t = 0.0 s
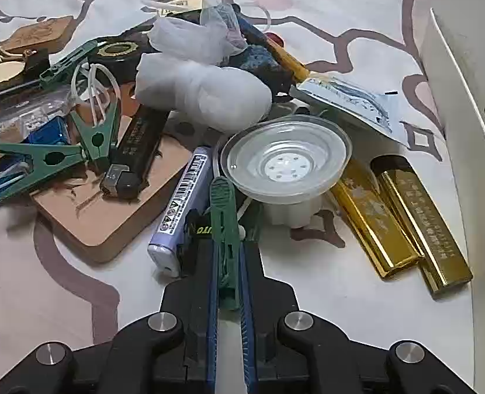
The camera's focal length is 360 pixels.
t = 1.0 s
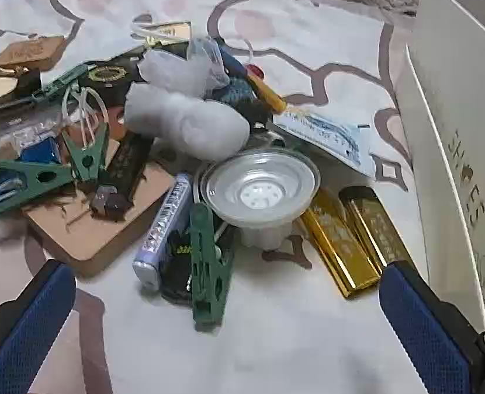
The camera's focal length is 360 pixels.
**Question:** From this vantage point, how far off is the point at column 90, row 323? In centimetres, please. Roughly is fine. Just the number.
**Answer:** 15

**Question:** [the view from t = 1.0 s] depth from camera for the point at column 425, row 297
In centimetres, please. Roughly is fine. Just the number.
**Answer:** 9

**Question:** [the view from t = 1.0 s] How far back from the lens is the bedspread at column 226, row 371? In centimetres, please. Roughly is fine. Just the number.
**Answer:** 14

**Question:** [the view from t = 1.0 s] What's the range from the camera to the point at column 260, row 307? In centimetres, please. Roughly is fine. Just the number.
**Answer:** 16

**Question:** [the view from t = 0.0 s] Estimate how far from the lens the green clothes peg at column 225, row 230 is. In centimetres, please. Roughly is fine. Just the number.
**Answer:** 14

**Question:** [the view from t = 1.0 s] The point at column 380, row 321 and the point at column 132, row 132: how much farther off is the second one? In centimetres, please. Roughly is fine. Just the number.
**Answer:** 5

